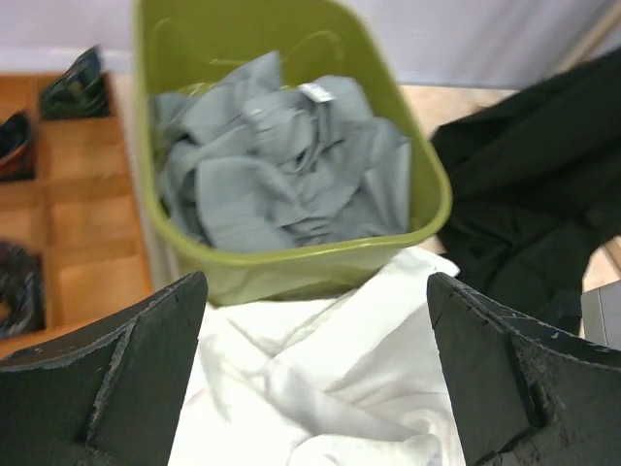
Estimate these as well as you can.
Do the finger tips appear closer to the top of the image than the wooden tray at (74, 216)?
no

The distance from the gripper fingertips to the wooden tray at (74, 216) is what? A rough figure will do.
40 cm

